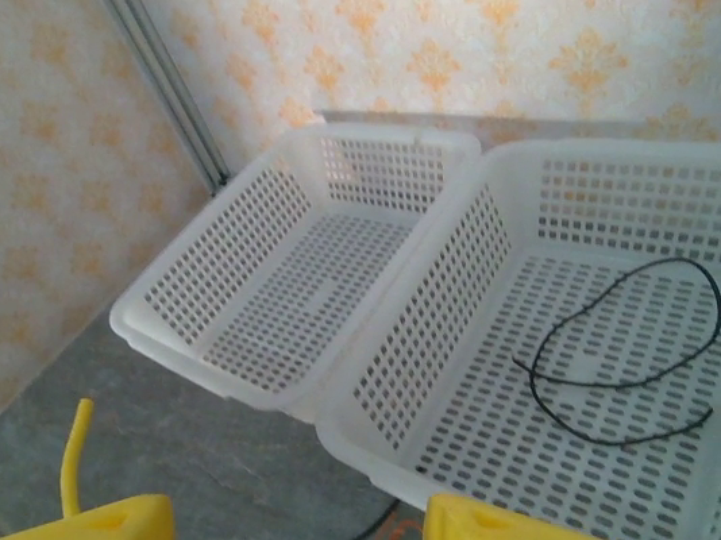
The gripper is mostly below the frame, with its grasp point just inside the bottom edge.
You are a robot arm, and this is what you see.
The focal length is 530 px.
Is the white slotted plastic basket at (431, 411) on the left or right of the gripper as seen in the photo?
Right.

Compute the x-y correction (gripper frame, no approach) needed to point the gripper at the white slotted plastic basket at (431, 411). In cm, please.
Right: 11.3 centimetres; down: 19.2 centimetres.

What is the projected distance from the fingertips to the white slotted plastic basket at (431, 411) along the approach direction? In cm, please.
Around 29.8 centimetres.

